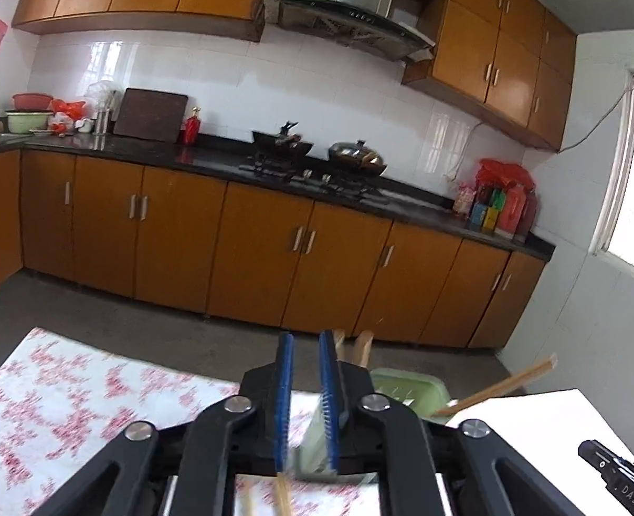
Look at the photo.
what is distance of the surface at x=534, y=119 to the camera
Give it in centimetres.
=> Somewhere near 153.8 centimetres.
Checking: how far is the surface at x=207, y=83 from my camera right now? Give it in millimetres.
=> 1580 millimetres.
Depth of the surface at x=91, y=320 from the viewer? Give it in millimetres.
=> Its depth is about 1226 millimetres.
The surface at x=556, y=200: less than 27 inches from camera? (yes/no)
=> No.
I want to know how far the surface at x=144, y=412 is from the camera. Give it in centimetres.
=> About 32.3 centimetres.
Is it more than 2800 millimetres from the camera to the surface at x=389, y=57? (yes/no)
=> No.
